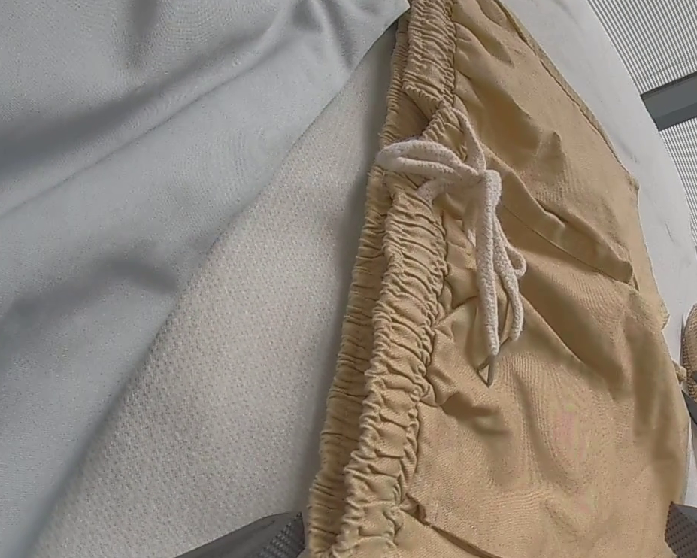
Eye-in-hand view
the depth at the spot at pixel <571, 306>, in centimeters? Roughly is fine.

About 21 cm.

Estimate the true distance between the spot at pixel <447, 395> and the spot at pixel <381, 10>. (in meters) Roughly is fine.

About 0.18 m.

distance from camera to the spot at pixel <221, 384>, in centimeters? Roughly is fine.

About 11 cm.

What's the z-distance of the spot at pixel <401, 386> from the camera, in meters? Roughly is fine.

About 0.12 m.

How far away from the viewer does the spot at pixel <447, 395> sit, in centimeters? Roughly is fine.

About 14 cm.

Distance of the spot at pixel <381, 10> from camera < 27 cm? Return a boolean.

True

